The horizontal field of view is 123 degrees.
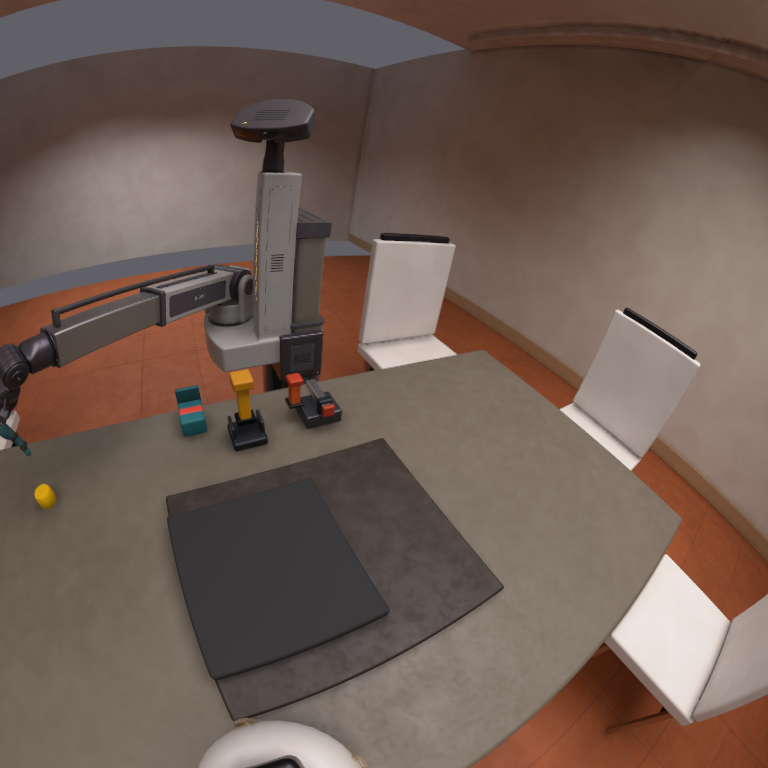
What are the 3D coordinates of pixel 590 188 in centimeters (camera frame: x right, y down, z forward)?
(175.1, -165.7, 235.7)

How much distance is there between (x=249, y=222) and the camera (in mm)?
4951

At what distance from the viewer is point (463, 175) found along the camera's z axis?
3523 mm

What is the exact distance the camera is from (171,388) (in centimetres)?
210.5

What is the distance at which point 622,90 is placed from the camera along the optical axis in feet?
5.698

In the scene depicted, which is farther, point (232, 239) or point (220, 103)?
point (232, 239)

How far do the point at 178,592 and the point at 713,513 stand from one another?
3.273 meters

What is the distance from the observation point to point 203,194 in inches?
169.23

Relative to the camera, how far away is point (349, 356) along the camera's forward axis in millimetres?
2772

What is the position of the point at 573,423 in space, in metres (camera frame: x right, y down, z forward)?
(0.714, 0.149, 1.211)

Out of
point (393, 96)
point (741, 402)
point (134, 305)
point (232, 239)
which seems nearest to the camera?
point (134, 305)

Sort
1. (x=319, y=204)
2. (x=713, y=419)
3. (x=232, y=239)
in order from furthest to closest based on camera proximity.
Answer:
(x=319, y=204) → (x=232, y=239) → (x=713, y=419)

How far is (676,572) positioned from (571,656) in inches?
35.05

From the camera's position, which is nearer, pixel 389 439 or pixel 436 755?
pixel 436 755

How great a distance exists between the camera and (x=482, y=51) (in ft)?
8.750

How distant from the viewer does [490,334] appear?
357.8 centimetres

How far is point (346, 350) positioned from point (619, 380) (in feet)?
6.552

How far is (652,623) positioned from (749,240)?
2.456m

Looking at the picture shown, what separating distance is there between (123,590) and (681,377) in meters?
2.078

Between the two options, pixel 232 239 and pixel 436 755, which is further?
pixel 232 239

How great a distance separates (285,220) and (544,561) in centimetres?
111.1

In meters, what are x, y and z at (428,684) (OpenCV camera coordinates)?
(0.080, 0.539, 0.478)

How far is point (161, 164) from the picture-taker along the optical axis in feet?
12.079
